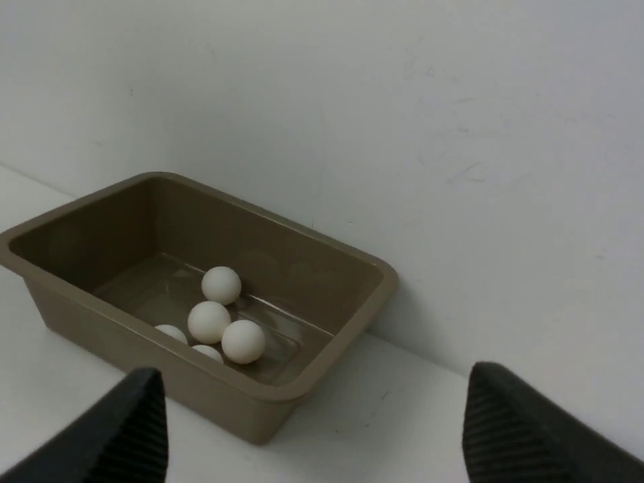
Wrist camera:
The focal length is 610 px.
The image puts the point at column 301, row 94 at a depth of 0.58 m.
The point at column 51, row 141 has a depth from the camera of 0.75 m.
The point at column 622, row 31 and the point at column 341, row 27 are 0.22 m apart.
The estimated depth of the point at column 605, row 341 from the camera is 0.53 m.
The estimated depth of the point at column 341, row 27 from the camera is 0.54 m.
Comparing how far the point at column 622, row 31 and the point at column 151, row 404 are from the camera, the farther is the point at column 622, row 31.
